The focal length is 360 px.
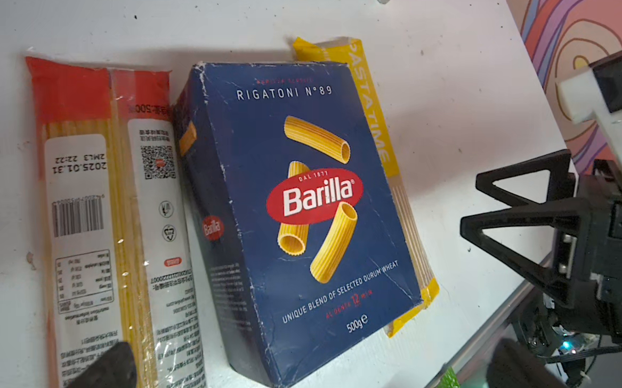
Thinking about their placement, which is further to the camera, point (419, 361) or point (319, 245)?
point (419, 361)

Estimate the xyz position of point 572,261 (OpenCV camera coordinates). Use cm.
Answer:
(16.6, 3.9, 23.1)

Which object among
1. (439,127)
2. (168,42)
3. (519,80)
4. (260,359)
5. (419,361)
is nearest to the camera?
(260,359)

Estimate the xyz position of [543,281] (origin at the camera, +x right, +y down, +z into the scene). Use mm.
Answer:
(157, 54, 247)

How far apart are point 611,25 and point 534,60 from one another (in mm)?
128

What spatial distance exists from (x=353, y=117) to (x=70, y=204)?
0.210m

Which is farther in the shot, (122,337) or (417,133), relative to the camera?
(417,133)

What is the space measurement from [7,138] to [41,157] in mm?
30

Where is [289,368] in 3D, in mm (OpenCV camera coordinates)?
(-12, 95, 222)

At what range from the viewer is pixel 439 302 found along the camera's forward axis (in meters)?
0.407

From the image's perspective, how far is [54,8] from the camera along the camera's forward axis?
25.2cm

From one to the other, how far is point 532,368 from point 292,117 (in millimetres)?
213

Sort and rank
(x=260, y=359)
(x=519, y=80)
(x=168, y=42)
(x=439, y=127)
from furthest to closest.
1. (x=519, y=80)
2. (x=439, y=127)
3. (x=168, y=42)
4. (x=260, y=359)

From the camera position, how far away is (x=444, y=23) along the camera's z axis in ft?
1.718

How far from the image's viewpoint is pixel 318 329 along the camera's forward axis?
0.784 ft

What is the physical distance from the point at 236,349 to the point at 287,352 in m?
0.048

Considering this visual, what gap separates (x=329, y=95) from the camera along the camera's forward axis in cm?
29.1

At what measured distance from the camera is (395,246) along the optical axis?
0.291m

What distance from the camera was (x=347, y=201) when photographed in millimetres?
276

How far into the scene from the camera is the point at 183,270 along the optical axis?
24.7 cm

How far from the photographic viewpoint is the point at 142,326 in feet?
0.741

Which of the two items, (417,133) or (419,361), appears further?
(417,133)

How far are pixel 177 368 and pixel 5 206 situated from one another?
142mm
